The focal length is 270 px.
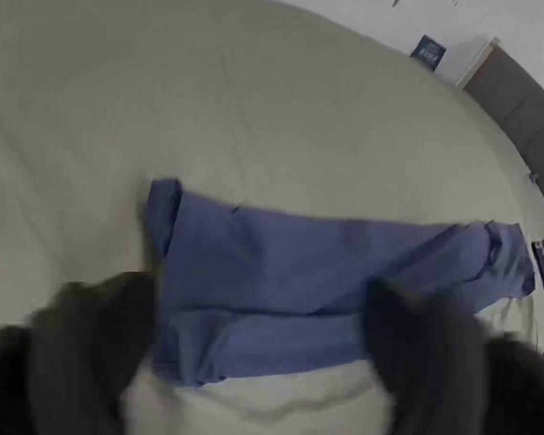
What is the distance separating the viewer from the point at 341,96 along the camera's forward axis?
464mm

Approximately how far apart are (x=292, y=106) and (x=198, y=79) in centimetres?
14.8

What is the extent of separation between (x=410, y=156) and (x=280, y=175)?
0.30m

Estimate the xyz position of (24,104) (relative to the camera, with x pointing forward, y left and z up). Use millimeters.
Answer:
(210, 297, 117)

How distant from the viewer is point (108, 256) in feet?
0.64

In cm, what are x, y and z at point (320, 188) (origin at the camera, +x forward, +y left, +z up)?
(32.3, -5.9, 3.4)

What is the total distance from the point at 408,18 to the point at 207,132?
3.576 ft

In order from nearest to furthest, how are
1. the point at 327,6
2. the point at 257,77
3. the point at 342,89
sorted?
the point at 257,77, the point at 342,89, the point at 327,6

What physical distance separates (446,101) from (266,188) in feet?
2.73

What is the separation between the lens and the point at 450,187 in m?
0.46

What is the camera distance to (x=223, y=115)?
0.32m

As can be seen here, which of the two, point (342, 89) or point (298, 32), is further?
point (298, 32)

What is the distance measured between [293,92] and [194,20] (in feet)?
0.90

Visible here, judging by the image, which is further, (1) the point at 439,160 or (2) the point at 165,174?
(1) the point at 439,160

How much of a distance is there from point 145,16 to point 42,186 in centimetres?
41.0

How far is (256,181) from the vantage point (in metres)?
0.29

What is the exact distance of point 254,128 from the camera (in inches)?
13.01

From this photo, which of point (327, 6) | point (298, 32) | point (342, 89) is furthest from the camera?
point (327, 6)

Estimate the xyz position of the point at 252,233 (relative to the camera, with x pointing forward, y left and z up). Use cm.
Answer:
(23.4, 1.6, -1.4)

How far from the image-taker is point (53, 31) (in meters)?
0.28

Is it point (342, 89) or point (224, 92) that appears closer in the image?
point (224, 92)

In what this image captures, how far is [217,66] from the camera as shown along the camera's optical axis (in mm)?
370

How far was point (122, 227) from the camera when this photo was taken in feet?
0.69
